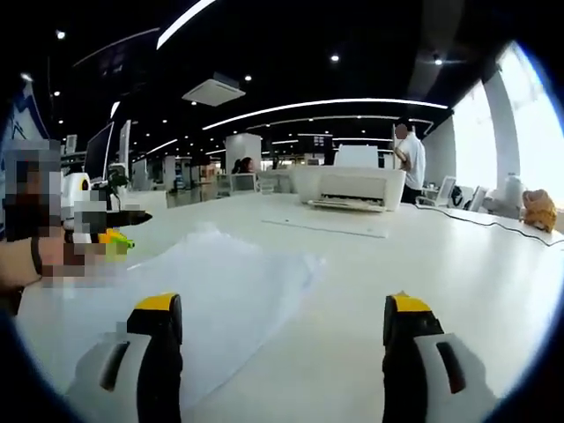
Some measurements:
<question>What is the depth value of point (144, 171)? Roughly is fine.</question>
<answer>287 cm</answer>
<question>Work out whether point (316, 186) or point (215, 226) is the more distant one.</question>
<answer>point (316, 186)</answer>
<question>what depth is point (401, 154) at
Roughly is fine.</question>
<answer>183 cm</answer>
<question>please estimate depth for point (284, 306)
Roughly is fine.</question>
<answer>15 cm</answer>
